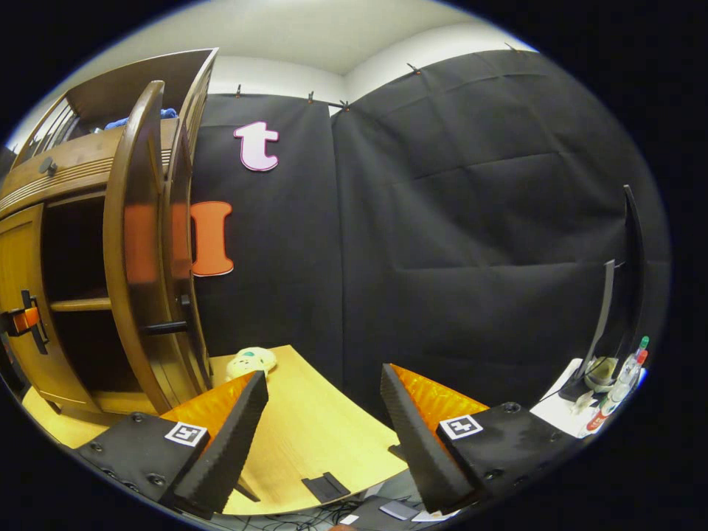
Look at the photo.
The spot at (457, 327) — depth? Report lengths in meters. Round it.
0.72 m.

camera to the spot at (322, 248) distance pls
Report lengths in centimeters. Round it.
Its depth is about 111 cm.

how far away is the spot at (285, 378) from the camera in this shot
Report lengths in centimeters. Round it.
70 cm from the camera.

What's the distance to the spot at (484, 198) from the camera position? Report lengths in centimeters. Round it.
64 cm, roughly.

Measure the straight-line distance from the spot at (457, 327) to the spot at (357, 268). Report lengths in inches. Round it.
Somewhere around 21 in.

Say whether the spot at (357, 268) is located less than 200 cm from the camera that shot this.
Yes

